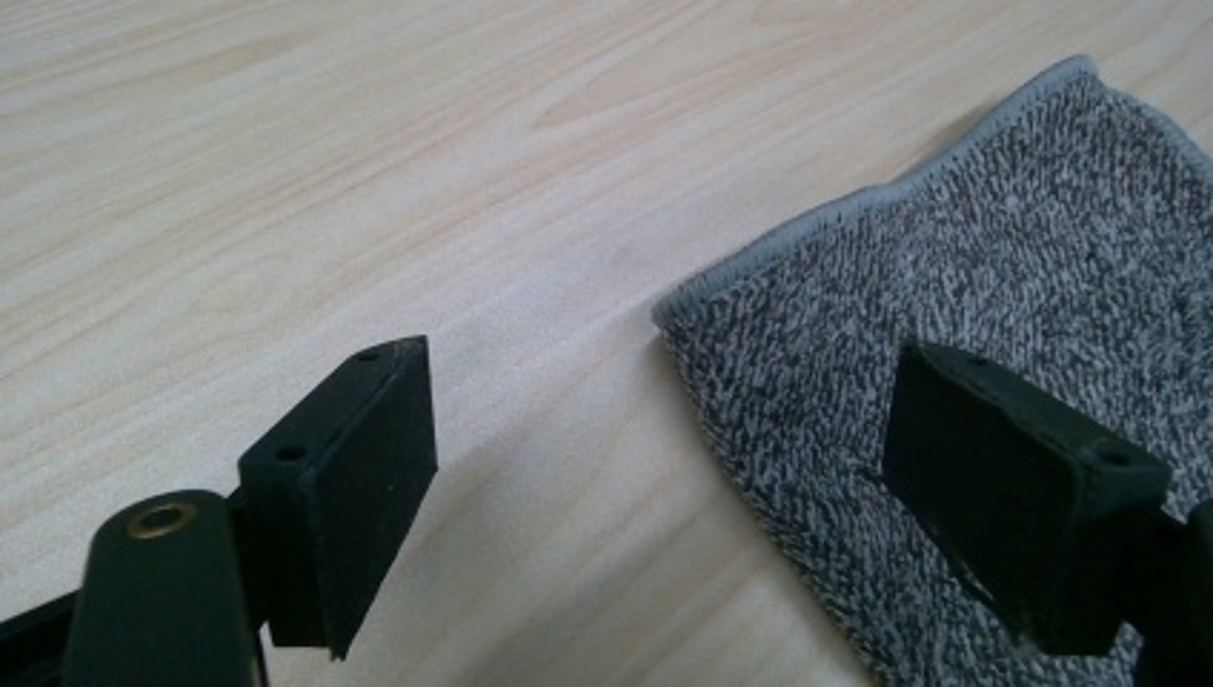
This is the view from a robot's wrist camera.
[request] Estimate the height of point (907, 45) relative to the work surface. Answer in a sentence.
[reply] Measured up from the work surface, point (907, 45) is at 0.0 centimeters.
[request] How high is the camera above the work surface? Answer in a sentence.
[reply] The lens's height over the work surface is 11.9 centimeters.
